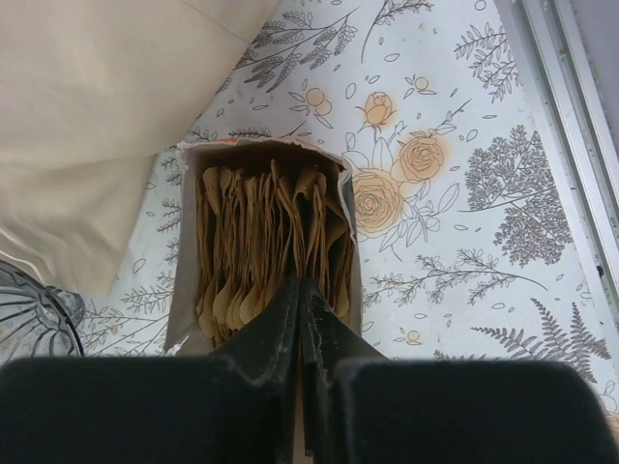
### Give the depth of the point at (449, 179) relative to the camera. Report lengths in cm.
Relative to the camera, the point at (449, 179) sits at a depth of 26 cm.

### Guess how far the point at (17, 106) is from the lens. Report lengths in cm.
The point at (17, 106) has a depth from the camera of 19 cm.

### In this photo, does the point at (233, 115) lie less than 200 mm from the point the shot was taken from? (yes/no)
no

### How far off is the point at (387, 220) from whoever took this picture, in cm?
The depth of the point at (387, 220) is 26 cm.

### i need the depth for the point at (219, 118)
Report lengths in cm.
The range from the camera to the point at (219, 118) is 25 cm.

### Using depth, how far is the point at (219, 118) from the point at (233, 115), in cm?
distance from the point at (219, 118) to the point at (233, 115) is roughly 1 cm

